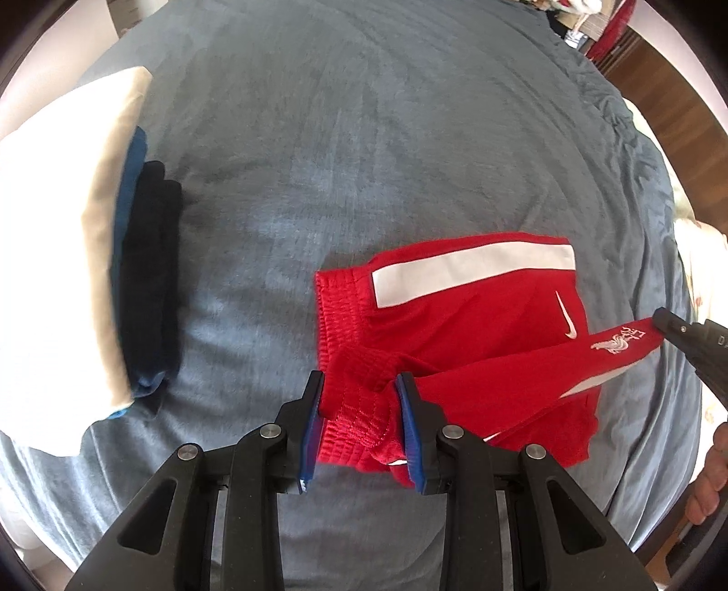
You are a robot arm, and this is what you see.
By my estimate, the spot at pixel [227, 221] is 20.2 centimeters from the camera.
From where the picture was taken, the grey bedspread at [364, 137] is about 23.5 centimeters away.
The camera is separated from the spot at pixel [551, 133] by 29.9 centimeters.
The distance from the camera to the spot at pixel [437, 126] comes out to 25.3 centimeters.
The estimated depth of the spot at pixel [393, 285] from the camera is 20.5 centimeters.
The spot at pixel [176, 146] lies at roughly 20.6 centimeters from the camera.
